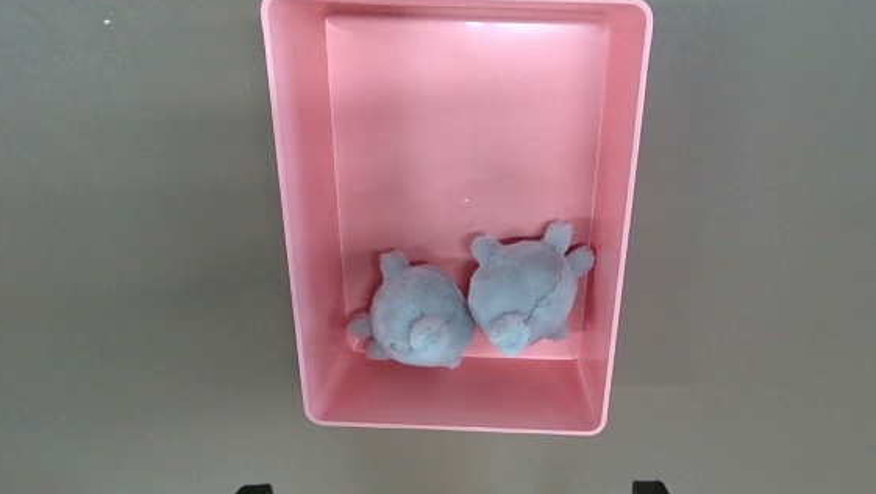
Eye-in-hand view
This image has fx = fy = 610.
Q: Is the pink bin near [439, 118] right or left of the gripper's fingertips from this viewpoint?
(A) right
(B) left
A: B
Q: In camera terms, the target is the plush toy near [523, 286]: what left/right, up/down and forward/back move should the pink bin near [439, 118] make to get there?
(A) 6.7 cm left; 13.5 cm up; 1.3 cm back
(B) 6.7 cm right; 13.5 cm up; 1.3 cm back
(C) 6.7 cm right; 13.5 cm down; 1.3 cm back
(D) 6.7 cm left; 13.5 cm down; 1.3 cm back
A: C
